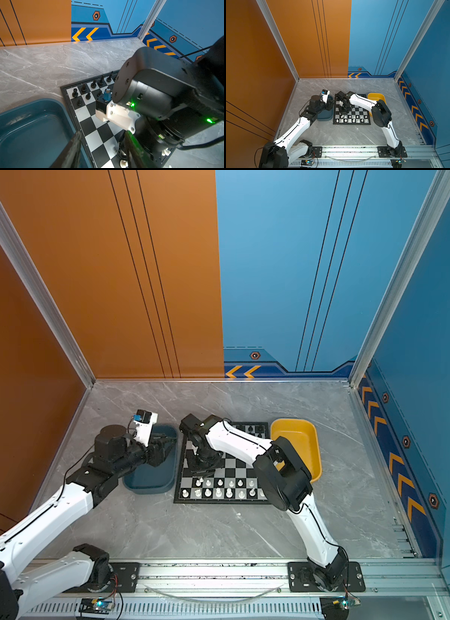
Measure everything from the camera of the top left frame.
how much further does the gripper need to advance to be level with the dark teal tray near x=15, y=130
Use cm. 9.1 cm along the approach axis.
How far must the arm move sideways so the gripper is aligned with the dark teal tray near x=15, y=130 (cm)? 20.4 cm to the left.
